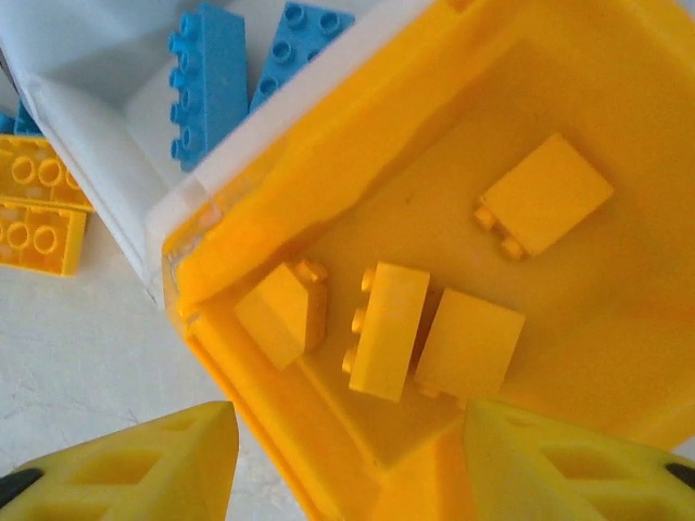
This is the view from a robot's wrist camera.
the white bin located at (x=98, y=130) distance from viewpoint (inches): 7.4
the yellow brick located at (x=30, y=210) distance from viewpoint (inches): 8.1
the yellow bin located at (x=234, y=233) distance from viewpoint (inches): 5.2
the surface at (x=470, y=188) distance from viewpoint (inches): 7.1
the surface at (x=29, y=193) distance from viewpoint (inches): 8.1
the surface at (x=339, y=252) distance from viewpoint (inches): 7.6
